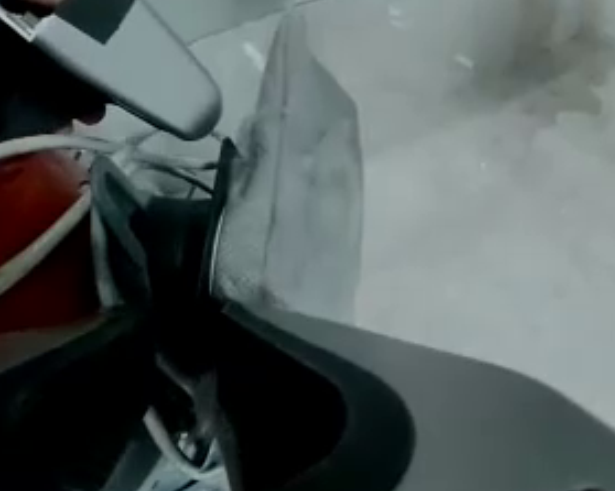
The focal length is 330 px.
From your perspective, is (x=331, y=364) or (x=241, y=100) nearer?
(x=331, y=364)

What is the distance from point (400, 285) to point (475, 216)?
6.84 inches

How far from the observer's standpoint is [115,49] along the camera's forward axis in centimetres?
6.7

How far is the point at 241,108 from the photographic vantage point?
0.49 meters

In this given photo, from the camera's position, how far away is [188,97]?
9.6cm

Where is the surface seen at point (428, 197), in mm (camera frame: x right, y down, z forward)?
(205, -74, 584)

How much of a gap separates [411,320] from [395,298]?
37 mm

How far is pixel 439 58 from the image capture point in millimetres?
596

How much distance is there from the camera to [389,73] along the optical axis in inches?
22.46

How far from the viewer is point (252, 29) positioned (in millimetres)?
390

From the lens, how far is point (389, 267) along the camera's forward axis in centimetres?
53.8

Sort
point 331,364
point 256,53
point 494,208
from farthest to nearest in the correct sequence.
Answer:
point 494,208
point 256,53
point 331,364

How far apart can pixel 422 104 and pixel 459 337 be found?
17.43 inches

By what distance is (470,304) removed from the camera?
20.16 inches

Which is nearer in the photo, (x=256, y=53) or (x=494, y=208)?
(x=256, y=53)

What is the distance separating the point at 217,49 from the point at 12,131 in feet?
1.24

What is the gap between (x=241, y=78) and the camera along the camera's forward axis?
447 mm

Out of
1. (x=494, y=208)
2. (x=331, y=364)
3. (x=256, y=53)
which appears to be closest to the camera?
(x=331, y=364)

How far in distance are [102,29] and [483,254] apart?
583 millimetres

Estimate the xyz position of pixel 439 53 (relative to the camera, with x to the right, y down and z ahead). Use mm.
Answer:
(275, -340, 586)

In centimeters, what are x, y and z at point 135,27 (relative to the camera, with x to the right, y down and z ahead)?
(-4.3, -5.7, 6.7)

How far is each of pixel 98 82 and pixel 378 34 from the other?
54.1 centimetres

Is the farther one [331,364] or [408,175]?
[408,175]
